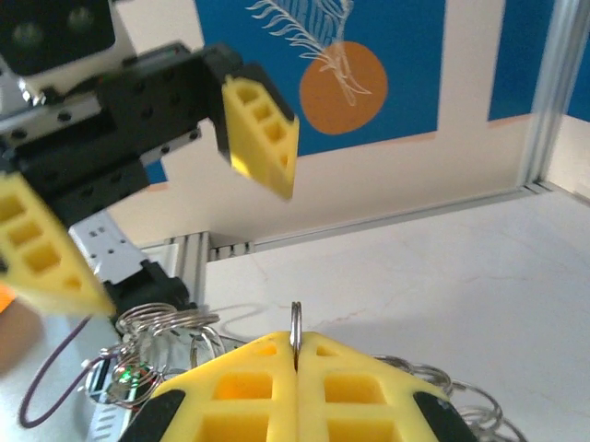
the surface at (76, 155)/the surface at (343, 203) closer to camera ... The surface at (76, 155)
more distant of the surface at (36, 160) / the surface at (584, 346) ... The surface at (584, 346)
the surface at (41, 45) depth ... 0.14 meters
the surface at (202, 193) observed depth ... 0.71 meters
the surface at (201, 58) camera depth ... 0.18 meters
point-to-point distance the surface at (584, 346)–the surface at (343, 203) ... 0.46 meters
